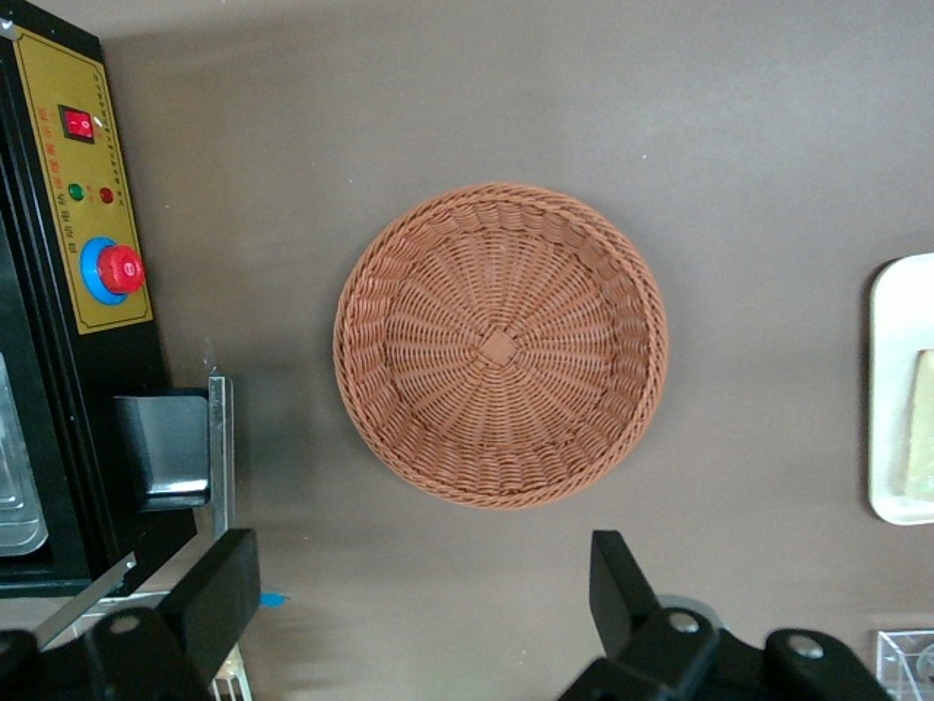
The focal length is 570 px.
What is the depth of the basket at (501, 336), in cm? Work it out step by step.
Actual span ≈ 29.1 cm
Opposite edges: (354, 420), (650, 272)
Span in the image = sqrt((650 - 354)^2 + (420 - 272)^2) = 331 px
Distance from the camera = focal length * actual span / span in the image = 570 * 29.1 / 331 = 50.1 cm
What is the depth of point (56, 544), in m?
0.471
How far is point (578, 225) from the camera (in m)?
0.467
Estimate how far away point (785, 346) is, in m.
0.532
